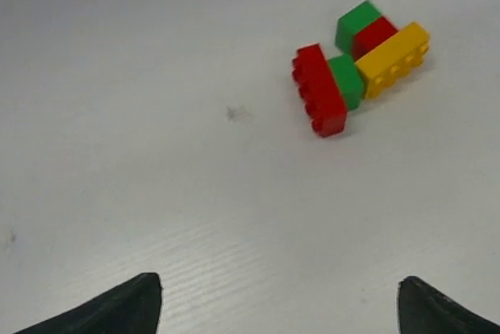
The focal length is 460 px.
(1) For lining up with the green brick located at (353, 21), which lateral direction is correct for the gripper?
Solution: right
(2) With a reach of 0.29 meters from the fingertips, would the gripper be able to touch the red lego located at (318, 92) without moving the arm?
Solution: yes
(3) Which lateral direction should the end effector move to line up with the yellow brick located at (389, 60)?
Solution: right
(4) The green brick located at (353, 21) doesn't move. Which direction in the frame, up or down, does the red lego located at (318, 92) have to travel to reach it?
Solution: up
